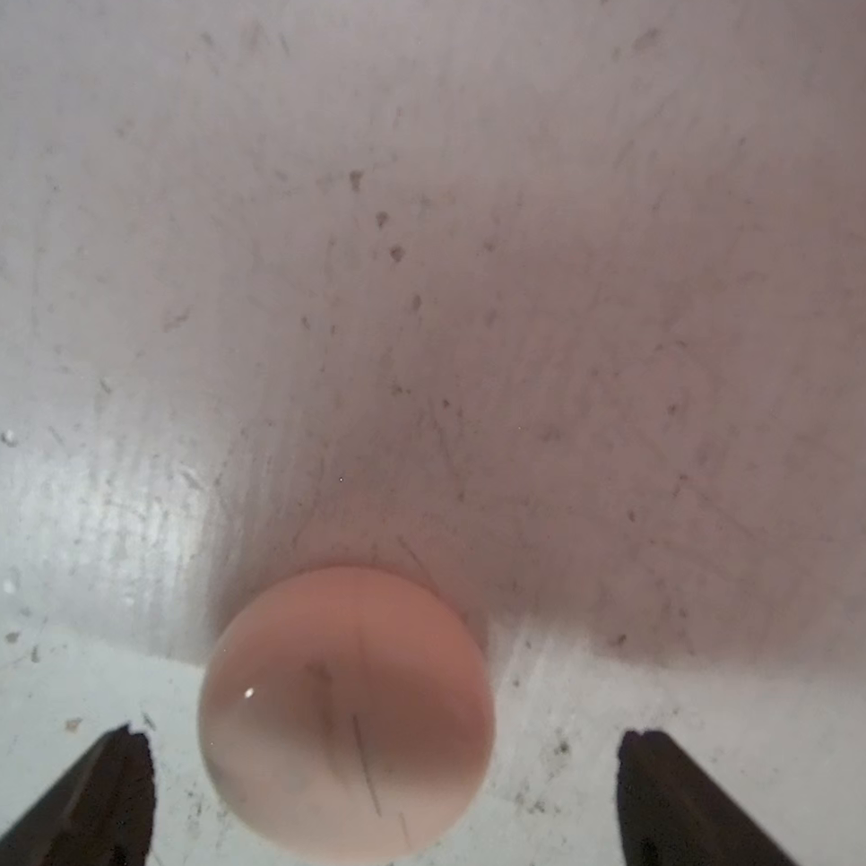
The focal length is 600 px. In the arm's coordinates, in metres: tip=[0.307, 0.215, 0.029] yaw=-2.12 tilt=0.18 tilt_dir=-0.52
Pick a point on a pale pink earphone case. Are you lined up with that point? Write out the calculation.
Pale pink earphone case: pixel (345, 716)
Where the gripper would land: (405, 769)
Error right in the picture: about -0.009 m
Error up in the picture: about 0.009 m
Picture right, in the arm's axes = (cos(yaw), sin(yaw)) = (cos(-2.12), sin(-2.12)) = (-0.522, -0.853)
Picture up, in the arm's axes = (-sin(yaw), cos(yaw)) = (0.853, -0.522)
Move = error right * picture right + error up * picture up = -0.009 * (-0.522, -0.853) + 0.009 * (0.853, -0.522) = (0.012, 0.003) m
Target = tip + move = (0.307, 0.215) + (0.012, 0.003) = (0.319, 0.218) m
Length of the move = sqrt(0.012^2 + 0.003^2) = 0.012 m
Lined up (within 0.02 m)? 0.012 < 0.02, so yes
